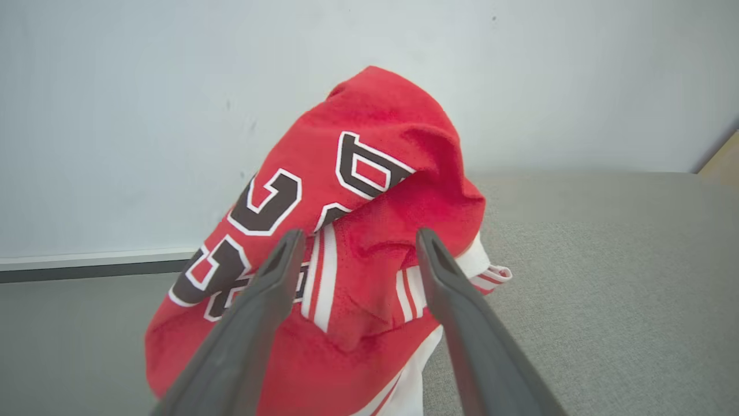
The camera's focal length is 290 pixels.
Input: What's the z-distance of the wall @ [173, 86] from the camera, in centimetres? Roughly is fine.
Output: About 39 cm.
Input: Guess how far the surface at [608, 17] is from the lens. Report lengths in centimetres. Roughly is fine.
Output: About 41 cm.
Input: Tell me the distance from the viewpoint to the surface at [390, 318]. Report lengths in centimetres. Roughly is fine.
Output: About 13 cm.
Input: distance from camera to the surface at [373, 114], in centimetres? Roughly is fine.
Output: About 14 cm.
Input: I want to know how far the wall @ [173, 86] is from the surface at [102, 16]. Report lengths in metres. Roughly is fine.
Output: About 0.11 m.
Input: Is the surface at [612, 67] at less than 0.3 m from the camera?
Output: Nope.
